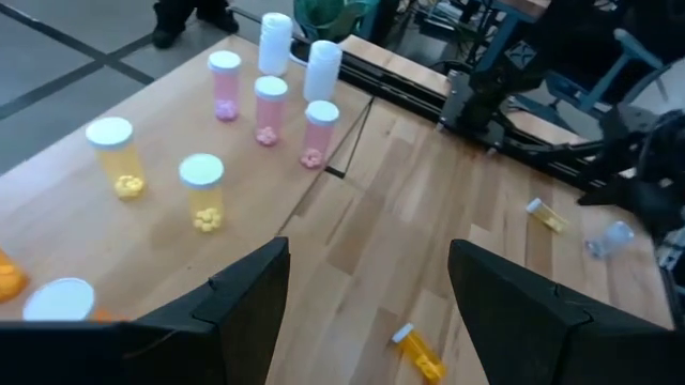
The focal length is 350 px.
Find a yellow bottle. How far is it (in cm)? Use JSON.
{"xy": [110, 129], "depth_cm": 22.4}
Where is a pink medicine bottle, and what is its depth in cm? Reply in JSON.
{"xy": [270, 85], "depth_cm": 29.0}
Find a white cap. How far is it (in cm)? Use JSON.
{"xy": [62, 301], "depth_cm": 15.7}
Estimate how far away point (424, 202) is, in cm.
53.3
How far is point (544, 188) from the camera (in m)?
0.62
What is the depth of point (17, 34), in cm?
173.2
